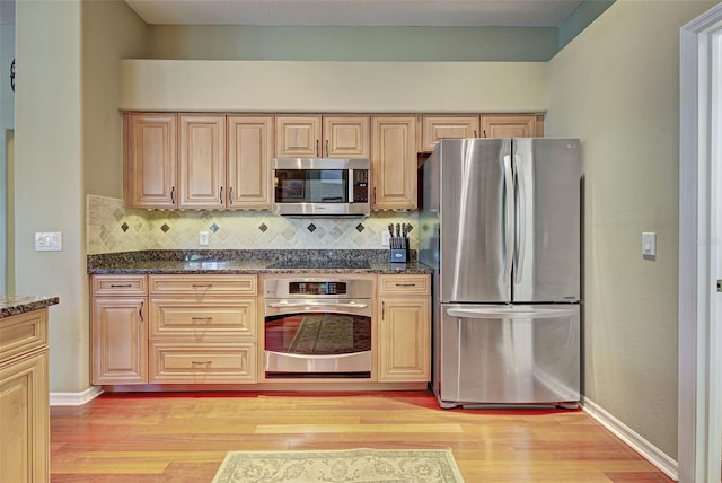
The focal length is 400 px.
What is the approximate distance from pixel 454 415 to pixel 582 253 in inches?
54.0

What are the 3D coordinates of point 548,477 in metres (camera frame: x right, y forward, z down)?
(0.92, 1.96, 1.15)

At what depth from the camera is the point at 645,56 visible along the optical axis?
2.10m

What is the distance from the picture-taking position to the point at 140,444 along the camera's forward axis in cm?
226

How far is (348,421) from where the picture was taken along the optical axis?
8.21ft

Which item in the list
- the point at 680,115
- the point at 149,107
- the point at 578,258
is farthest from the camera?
the point at 149,107

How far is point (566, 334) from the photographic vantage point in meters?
2.66

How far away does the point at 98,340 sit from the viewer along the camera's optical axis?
2.81 meters

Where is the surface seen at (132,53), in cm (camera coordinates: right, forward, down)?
(-185, 324, -152)

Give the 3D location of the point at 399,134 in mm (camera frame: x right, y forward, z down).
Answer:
(314, 3234, -859)

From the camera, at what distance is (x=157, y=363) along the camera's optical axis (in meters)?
2.86

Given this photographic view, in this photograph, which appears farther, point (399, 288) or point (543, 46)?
point (543, 46)

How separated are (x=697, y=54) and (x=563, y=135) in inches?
46.0

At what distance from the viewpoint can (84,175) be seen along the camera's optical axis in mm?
2719

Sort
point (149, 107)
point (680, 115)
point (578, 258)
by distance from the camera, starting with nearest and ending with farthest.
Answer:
1. point (680, 115)
2. point (578, 258)
3. point (149, 107)

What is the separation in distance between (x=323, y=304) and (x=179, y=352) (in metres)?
1.08

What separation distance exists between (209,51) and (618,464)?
4.11 m

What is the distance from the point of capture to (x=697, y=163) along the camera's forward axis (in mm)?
1777

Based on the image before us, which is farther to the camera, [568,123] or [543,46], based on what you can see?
[543,46]

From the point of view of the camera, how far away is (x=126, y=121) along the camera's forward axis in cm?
316

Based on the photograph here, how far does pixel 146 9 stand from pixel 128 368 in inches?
110

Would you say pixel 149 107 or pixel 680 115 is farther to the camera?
pixel 149 107

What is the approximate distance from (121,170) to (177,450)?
2131 mm
